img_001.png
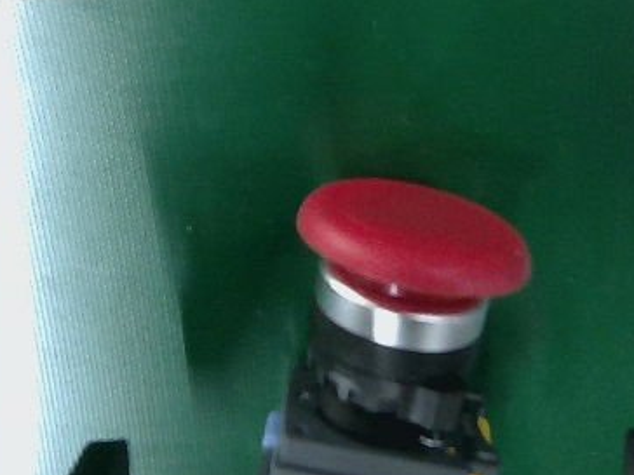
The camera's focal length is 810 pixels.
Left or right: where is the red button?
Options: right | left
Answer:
right
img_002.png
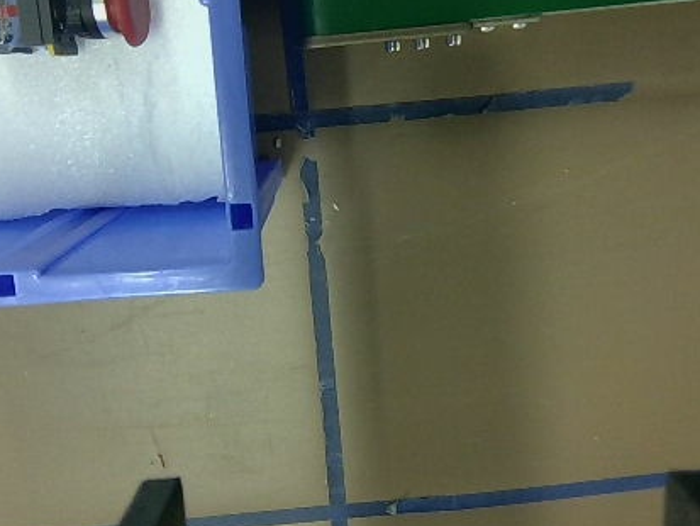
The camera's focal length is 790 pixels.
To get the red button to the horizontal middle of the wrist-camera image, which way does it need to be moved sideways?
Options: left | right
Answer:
right
